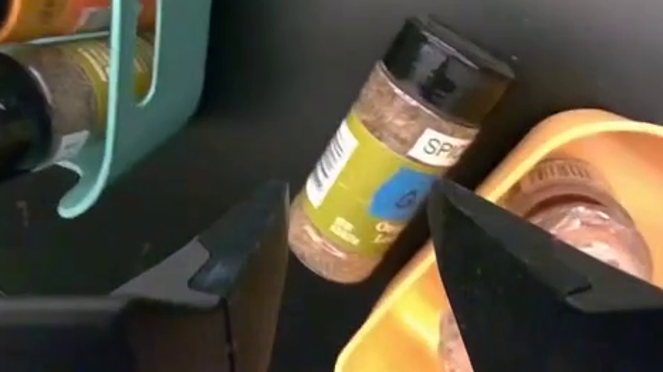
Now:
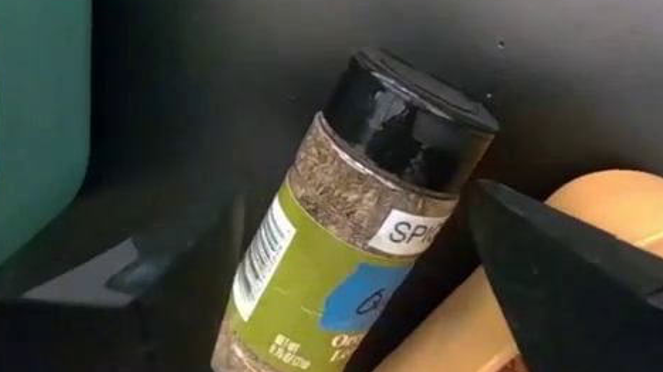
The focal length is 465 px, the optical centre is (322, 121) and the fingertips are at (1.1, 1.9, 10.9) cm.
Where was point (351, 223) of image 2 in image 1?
[398, 140]
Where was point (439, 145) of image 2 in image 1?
[469, 88]
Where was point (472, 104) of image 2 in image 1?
[496, 61]
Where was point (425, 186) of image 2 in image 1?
[456, 115]
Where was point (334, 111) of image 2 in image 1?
[391, 60]
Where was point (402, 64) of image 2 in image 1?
[445, 28]
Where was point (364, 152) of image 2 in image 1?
[413, 89]
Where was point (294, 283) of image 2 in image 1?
[353, 180]
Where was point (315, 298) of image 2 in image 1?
[367, 192]
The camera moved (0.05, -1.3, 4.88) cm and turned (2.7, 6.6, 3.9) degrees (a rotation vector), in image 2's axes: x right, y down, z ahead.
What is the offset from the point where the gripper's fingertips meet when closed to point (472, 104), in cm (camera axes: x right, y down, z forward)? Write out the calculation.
Match in image 1: (496, 61)
Lens distortion: small
Without the rotation = (496, 61) rotated by (-2.7, -6.6, -3.9) degrees = (433, 75)
Shift in x = 433 - 472 = -39 px
Pixels from centre = 433 - 322 = 111 px
Depth = (focal length * move right - pixels from centre * move ahead) / shift = (465 * 0.05 - 111 * 4.88) / (-39) = (23.25 - 541.68) / (-39) = -518.43 / (-39) = 13.3 cm
Right of the camera = (x - centre x) * depth / focal length = (472 - 322) * 13.3 / 465 = 4.3 cm
Down from the camera = (y - centre y) * depth / focal length = (104 - 121) * 13.3 / 465 = -0.5 cm
Offset = (right, down, depth) - fingertips = (4.3, -0.5, 13.3) - (1.1, 1.9, 10.9) = (3.2, -2.4, 2.4) cm
Between the fingers? no
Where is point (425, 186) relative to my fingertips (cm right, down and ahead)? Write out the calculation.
Match in image 1: (456, 115)
Lens distortion: small
Without the rotation = (456, 115) rotated by (-2.7, -6.6, -3.9) degrees = (400, 130)
Shift in y = 130 - 186 = -56 px
Pixels from centre = 130 - 121 = 9 px
Depth = (focal length * move down - pixels from centre * move ahead) / shift = (465 * (-1.3) - 9 * 4.88) / (-56) = (-604.5 - 43.92) / (-56) = -648.42 / (-56) = 11.6 cm
Right of the camera = (x - centre x) * depth / focal length = (425 - 322) * 11.6 / 465 = 2.6 cm
Down from the camera = (y - centre y) * depth / focal length = (186 - 121) * 11.6 / 465 = 1.6 cm
Offset = (right, down, depth) - fingertips = (2.6, 1.6, 11.6) - (1.1, 1.9, 10.9) = (1.5, -0.3, 0.7) cm
Between the fingers? maybe
